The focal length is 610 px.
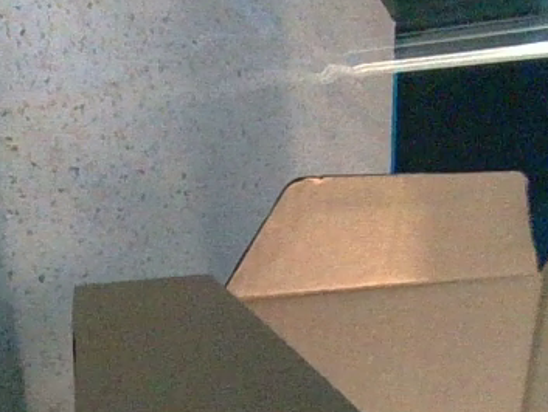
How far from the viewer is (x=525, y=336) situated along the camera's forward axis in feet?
0.970

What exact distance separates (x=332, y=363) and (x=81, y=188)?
12.6cm

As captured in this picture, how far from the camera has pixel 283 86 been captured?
1.420ft

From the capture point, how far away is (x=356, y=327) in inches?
10.13

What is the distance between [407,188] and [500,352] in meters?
0.093

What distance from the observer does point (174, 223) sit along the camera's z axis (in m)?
0.294

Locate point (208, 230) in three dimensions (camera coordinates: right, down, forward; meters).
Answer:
(-0.036, 0.014, 0.328)

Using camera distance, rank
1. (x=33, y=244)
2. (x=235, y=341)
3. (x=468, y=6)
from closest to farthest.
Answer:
(x=235, y=341) → (x=33, y=244) → (x=468, y=6)

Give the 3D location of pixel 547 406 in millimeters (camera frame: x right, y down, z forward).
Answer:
(132, 98, 307)

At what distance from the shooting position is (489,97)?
2.648 ft

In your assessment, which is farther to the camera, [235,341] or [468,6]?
[468,6]

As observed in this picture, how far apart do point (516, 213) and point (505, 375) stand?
7.5 centimetres

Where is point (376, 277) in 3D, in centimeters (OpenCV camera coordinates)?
(4.2, 3.0, 25.7)

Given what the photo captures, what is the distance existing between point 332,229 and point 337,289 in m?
0.025

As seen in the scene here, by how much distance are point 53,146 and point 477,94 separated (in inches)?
27.32

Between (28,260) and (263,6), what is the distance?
25.8cm

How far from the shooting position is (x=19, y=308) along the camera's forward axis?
0.644ft

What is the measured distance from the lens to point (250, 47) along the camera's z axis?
0.381 meters

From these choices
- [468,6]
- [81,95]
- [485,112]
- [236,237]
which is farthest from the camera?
[485,112]

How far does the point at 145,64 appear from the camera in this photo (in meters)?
0.272

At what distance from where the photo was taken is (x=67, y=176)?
0.221 metres

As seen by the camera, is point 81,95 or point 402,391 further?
point 402,391

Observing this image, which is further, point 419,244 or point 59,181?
point 419,244
